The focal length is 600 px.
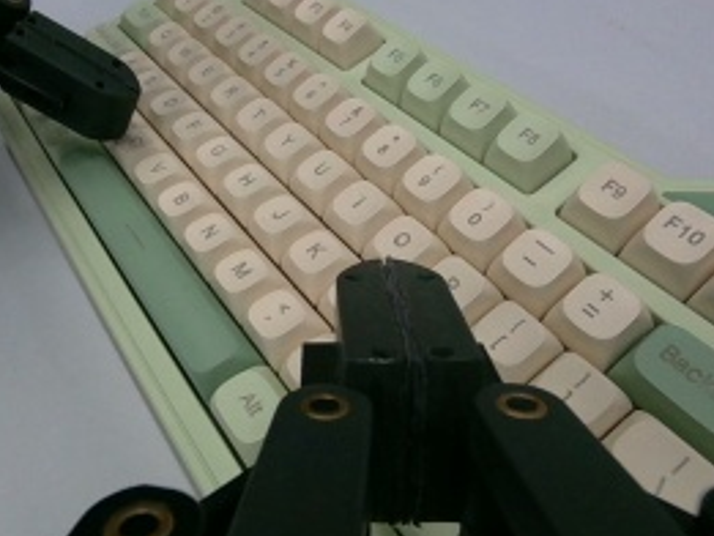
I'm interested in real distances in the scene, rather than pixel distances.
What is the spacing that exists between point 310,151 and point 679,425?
0.12 metres

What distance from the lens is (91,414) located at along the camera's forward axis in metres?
0.17

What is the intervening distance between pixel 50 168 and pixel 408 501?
191 millimetres

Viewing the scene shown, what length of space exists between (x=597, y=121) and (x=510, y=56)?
0.172 feet

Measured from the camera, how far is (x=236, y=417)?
0.14 m

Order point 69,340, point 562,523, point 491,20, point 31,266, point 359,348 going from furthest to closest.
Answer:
1. point 491,20
2. point 31,266
3. point 69,340
4. point 359,348
5. point 562,523

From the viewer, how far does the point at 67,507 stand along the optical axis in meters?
0.16

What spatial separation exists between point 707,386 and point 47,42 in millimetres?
197

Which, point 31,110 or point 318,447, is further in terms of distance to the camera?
point 31,110

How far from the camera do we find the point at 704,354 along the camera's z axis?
4.89 inches

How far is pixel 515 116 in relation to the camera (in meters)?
0.17

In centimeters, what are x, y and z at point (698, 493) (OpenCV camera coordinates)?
(6.3, 4.2, 11.2)

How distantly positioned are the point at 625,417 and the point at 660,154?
11.4 cm

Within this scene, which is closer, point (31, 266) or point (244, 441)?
point (244, 441)

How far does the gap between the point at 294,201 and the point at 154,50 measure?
0.11 meters

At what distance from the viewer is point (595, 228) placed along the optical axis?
15.1 centimetres

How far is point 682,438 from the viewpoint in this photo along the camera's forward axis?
121 millimetres

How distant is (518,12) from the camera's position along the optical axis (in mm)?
268

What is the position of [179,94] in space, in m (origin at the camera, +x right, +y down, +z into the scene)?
(-0.065, -0.064, 0.216)

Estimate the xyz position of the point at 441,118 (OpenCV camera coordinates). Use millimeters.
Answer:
(26, -46, 184)

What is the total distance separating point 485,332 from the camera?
139 millimetres

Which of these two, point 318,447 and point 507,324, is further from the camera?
point 507,324

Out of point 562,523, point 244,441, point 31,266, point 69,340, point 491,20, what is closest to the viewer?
point 562,523
